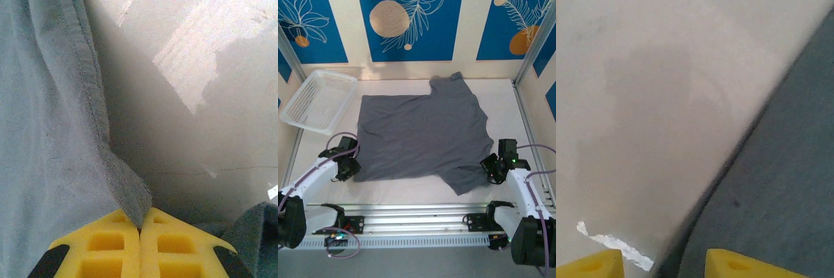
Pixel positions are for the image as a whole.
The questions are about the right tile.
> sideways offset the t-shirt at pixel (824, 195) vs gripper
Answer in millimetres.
right: 60 mm
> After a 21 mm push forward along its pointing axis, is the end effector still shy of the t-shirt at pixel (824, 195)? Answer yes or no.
yes
